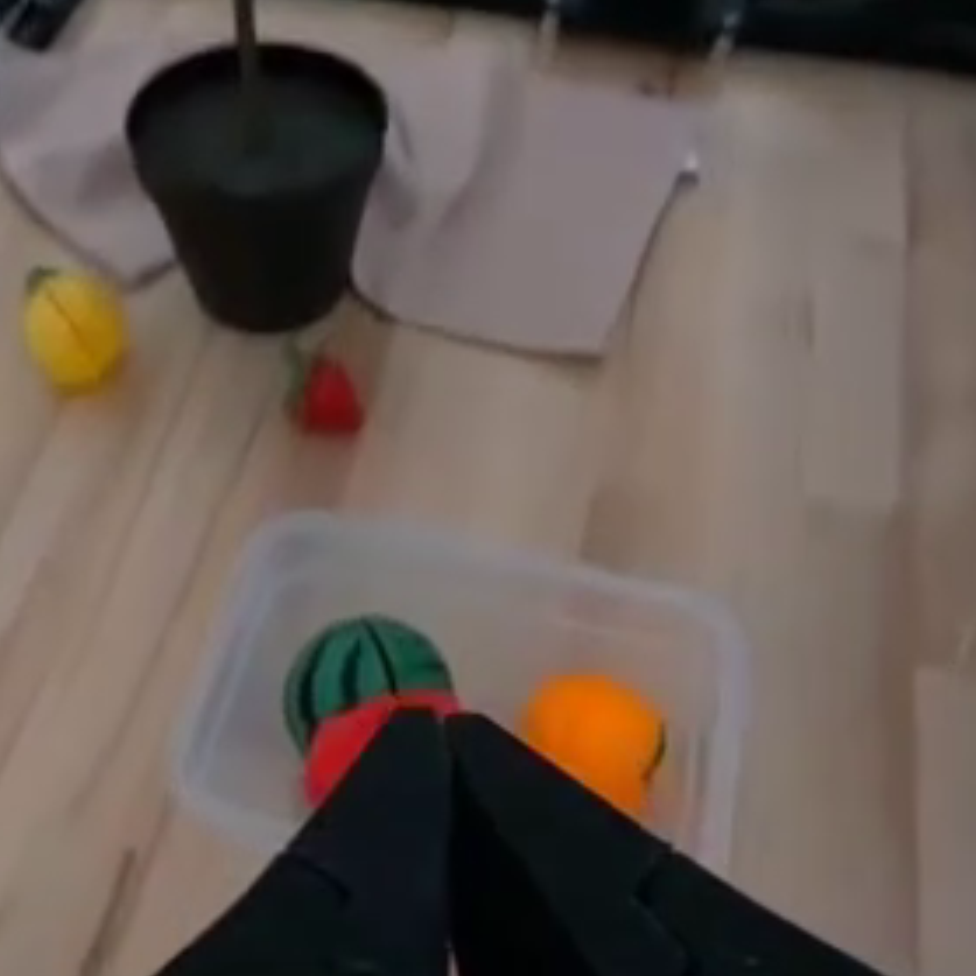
Query: Measure the width of the yellow fruit at (71, 309) from the image. Give it in centimeters. Number only.
Result: 4.5
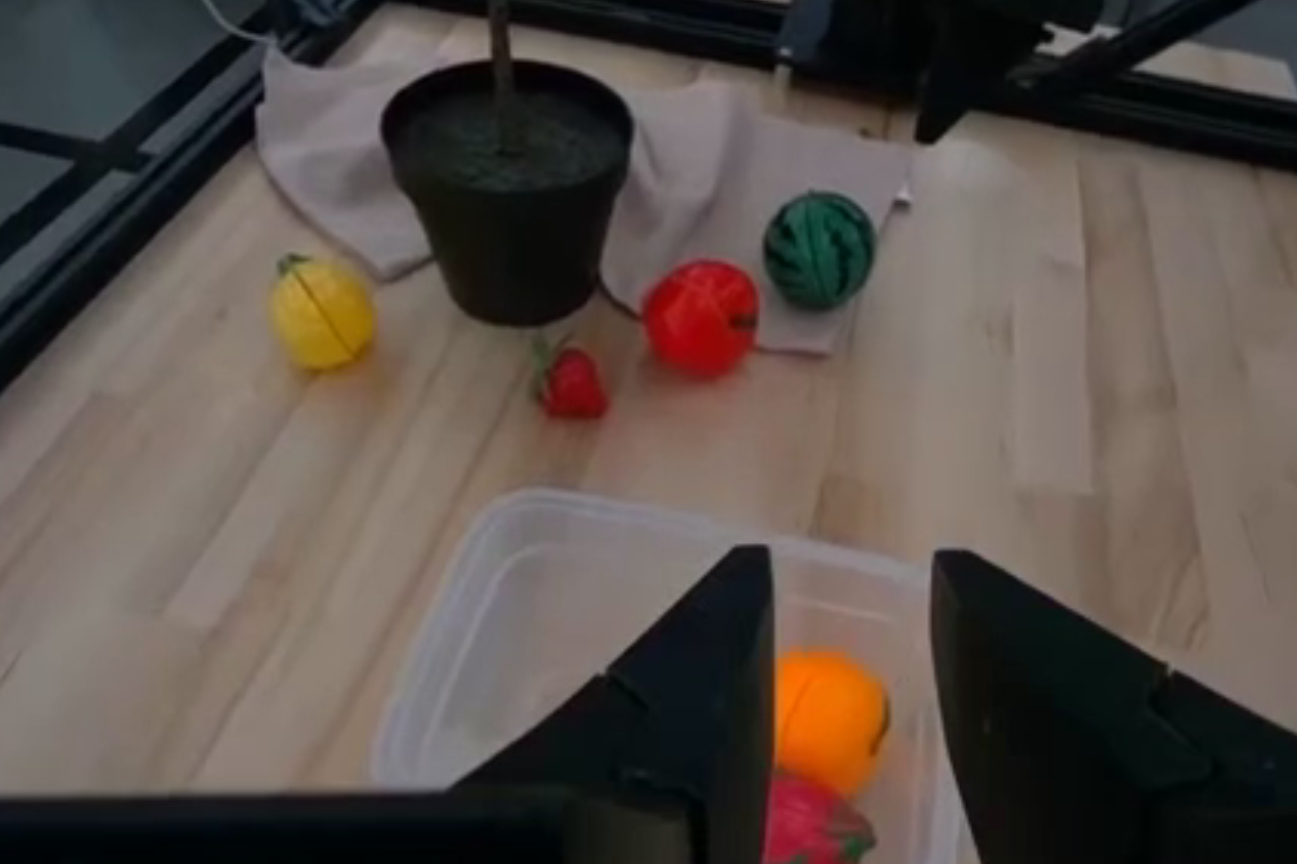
Query: Measure the width of the watermelon at (825, 229) from the image. Give it in centimeters. Number only.
Result: 6.0
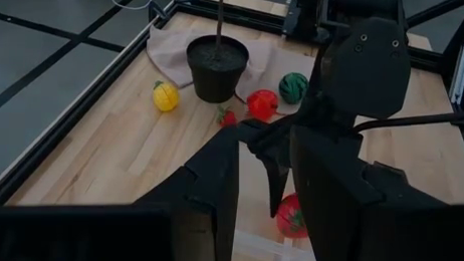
Query: Measure the width of the plant pot at (217, 70) from the image. Give it in centimeters. Number only.
Result: 10.1
